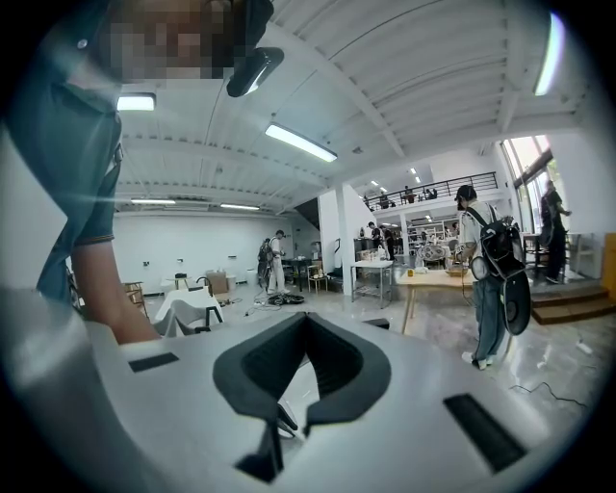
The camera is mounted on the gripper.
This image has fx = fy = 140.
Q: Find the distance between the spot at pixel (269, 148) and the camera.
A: 218.3 centimetres.
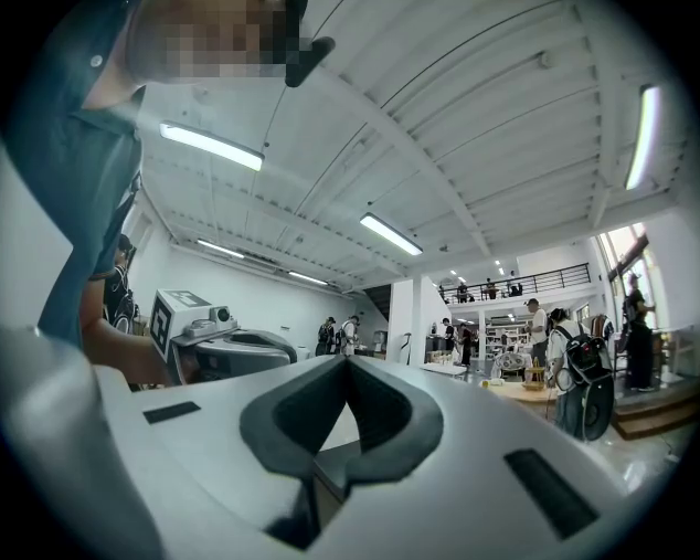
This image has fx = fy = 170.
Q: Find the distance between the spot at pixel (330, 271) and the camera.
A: 450.7 centimetres.
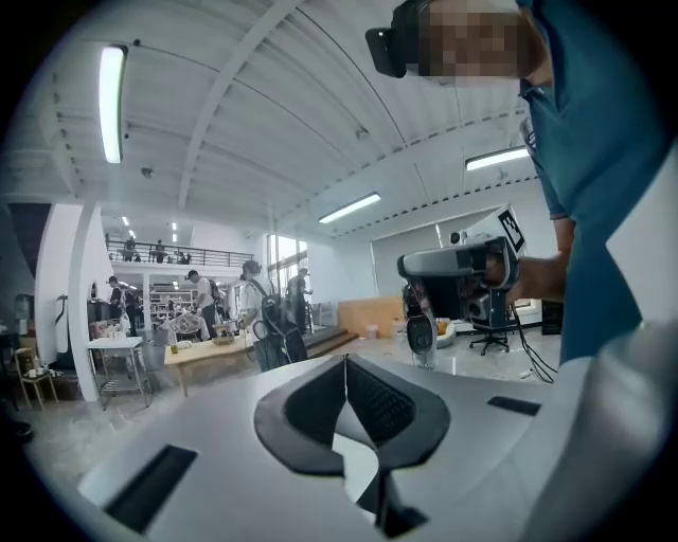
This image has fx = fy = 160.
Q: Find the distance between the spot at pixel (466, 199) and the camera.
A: 273.3 centimetres.
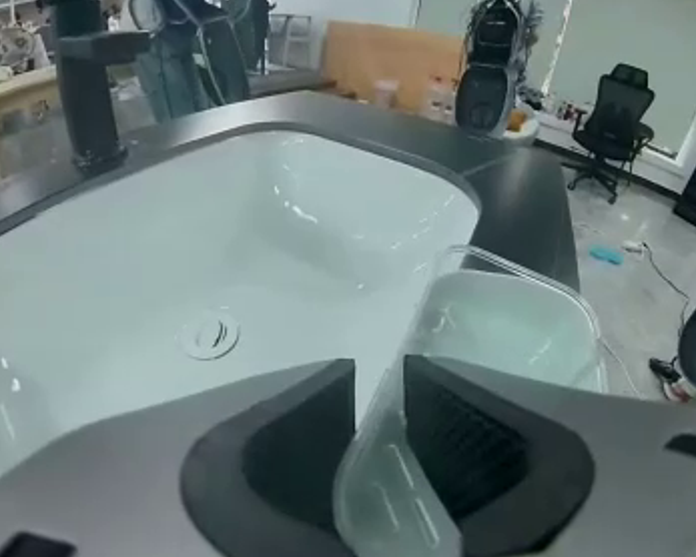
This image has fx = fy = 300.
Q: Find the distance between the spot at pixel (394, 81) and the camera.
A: 312.7 centimetres.
